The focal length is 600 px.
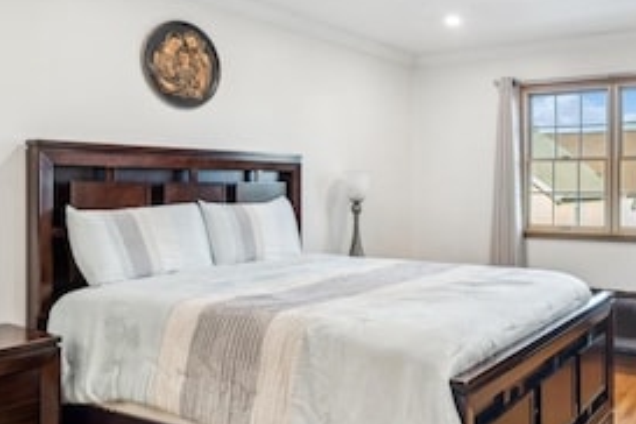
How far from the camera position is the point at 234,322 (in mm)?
2429

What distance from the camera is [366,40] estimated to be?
197 inches

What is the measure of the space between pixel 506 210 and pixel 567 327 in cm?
253

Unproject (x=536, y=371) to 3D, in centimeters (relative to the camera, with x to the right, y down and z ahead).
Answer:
(85, 62, 220)

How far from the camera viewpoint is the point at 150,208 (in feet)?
11.5

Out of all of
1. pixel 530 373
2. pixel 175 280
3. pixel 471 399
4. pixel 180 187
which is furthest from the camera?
pixel 180 187

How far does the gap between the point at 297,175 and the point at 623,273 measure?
8.59 ft

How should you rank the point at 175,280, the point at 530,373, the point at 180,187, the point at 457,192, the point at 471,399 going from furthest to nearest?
the point at 457,192 > the point at 180,187 > the point at 175,280 > the point at 530,373 > the point at 471,399

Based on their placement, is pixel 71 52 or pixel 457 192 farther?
pixel 457 192

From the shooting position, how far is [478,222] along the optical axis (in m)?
5.16

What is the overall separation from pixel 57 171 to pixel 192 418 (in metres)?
1.50

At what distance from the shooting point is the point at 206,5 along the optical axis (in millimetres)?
3983

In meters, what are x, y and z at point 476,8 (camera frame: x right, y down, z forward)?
(1.09, -1.41, 3.91)

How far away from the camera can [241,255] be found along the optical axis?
3.74 meters

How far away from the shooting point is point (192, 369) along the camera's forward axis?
2.53 metres

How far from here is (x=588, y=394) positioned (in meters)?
2.65

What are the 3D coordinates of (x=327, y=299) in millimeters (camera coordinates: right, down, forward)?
(68, 356, 2554)

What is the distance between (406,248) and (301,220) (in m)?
1.40

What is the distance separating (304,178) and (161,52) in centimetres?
135

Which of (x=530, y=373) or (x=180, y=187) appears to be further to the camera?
(x=180, y=187)

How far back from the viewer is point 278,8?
4.31 meters

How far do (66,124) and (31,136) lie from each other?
18cm

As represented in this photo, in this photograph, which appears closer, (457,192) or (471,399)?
(471,399)
